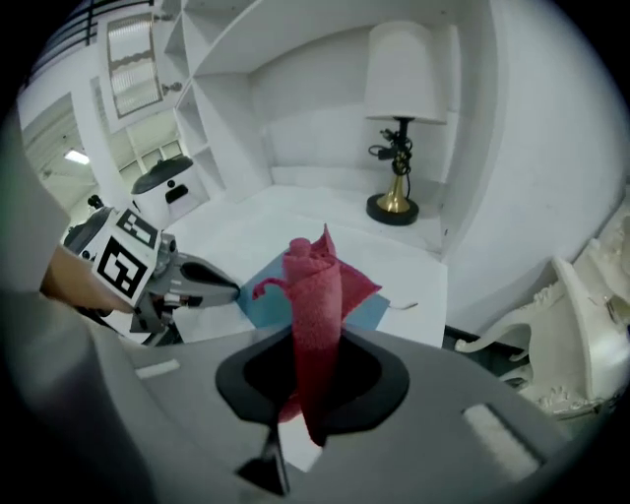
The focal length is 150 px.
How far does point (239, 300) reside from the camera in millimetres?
219

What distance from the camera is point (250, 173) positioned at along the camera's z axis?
21.62 inches

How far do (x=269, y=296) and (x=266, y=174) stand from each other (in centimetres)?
58.5

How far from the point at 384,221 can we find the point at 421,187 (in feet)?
0.605

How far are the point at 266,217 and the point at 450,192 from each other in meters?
0.490

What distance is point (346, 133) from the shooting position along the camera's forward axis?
39.5 cm

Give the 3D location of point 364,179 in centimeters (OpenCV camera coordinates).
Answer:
(14.6, -21.9, 44.1)

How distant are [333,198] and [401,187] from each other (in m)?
0.203

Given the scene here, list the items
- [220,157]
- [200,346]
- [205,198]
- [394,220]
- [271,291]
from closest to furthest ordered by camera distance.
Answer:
[200,346], [271,291], [394,220], [220,157], [205,198]

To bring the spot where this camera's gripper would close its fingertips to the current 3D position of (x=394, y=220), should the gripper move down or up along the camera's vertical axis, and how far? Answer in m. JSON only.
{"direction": "up", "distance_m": 0.115}

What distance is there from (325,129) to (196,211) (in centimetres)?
66.3

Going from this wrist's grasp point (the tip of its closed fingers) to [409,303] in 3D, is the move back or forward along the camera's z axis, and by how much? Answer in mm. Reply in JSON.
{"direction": "forward", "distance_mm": 89}

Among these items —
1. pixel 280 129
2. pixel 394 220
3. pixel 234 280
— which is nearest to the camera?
pixel 234 280

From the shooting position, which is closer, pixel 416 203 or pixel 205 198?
pixel 416 203

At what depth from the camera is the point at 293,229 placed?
36.3 centimetres

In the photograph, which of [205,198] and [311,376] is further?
[205,198]

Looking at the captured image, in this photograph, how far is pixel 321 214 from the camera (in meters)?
0.382

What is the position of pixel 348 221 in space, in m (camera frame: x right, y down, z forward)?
(0.070, -0.062, 0.344)

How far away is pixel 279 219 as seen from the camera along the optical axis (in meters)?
0.411

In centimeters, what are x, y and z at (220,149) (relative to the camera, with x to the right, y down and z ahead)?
(-34.8, -34.9, 41.0)

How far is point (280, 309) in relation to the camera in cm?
20.5

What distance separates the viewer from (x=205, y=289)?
16.5cm

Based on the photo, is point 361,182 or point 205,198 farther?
point 205,198

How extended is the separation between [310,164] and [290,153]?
0.350 ft

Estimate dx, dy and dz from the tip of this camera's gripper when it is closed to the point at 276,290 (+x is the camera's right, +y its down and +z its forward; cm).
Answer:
(-6.2, 1.6, 12.3)

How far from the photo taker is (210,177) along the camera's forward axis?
1.973 feet

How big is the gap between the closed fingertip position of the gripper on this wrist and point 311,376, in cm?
4.1
